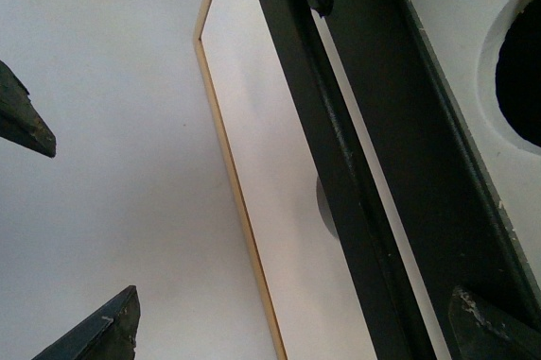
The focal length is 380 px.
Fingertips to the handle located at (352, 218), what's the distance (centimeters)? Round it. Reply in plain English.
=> Straight-line range from the fingertips to the handle located at (352, 218): 3 cm.
